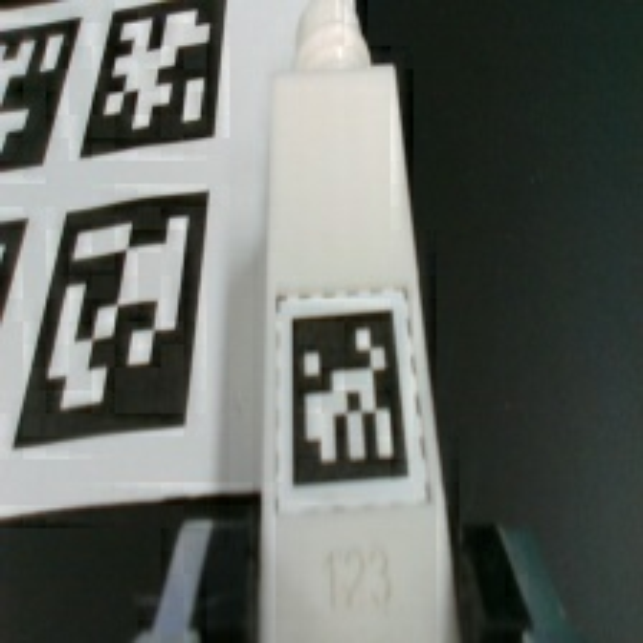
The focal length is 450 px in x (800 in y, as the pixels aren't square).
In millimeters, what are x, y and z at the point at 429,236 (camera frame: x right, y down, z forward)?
(30, -13, 132)

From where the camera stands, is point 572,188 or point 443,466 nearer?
point 443,466

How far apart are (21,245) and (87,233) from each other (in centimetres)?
2.2

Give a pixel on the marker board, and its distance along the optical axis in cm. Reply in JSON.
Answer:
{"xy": [116, 259], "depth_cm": 14.0}

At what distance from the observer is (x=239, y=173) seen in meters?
0.15

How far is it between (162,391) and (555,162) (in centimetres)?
12.0

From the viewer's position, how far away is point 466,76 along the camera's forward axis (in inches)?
6.01

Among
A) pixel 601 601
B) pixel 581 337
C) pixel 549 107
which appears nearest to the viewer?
pixel 601 601

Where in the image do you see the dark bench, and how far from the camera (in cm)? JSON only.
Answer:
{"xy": [532, 259], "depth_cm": 12.6}

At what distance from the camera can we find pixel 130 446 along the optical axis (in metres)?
0.12

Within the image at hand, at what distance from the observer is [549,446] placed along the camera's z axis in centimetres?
10.8

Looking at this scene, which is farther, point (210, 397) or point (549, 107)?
point (549, 107)

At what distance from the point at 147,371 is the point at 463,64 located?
115 mm

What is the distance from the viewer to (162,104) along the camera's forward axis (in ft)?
0.53

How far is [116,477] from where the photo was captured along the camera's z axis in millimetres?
116

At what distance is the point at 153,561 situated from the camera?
4.25 inches

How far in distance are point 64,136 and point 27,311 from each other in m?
0.04

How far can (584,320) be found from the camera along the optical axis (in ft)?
0.39

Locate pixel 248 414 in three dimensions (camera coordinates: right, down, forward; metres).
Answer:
(-0.020, 0.014, 0.118)
